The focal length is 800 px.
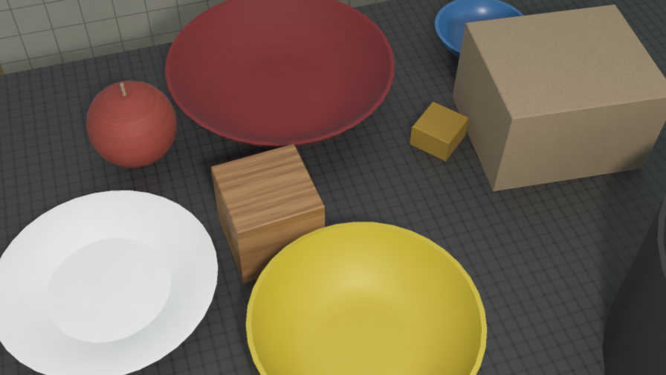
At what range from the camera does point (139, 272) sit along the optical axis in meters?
0.530

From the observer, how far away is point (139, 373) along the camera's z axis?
0.489m

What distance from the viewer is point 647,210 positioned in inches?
22.67

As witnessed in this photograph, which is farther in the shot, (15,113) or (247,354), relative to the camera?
(15,113)

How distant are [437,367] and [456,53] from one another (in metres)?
0.280

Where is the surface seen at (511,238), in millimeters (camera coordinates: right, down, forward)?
(124, 35, 558)

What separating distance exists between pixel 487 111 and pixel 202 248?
221 mm

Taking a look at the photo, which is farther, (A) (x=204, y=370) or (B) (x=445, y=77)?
(B) (x=445, y=77)

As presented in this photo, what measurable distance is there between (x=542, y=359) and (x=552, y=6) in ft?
1.176

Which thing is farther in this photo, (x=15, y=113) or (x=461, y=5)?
(x=461, y=5)

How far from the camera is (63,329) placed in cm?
50.2

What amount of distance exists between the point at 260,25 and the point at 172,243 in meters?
0.225

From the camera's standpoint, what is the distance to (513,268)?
21.32 inches

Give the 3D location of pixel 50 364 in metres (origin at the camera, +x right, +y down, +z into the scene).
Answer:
(-0.167, 0.105, 0.475)

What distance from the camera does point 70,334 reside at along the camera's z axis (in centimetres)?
50.0

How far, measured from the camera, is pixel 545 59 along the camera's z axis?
0.563 m

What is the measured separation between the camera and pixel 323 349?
0.496 m
